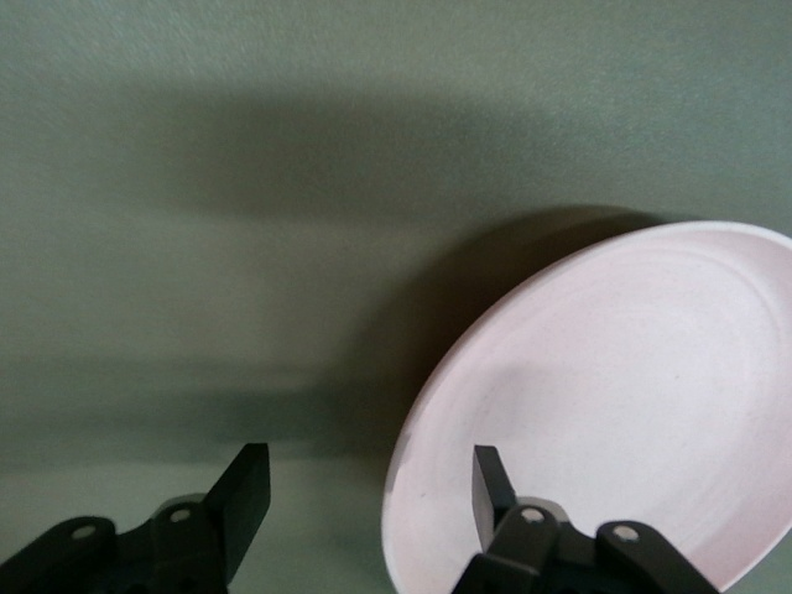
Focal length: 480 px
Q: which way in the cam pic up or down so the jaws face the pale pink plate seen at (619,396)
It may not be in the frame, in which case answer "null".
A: Up.
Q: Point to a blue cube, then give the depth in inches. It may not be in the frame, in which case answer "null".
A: null
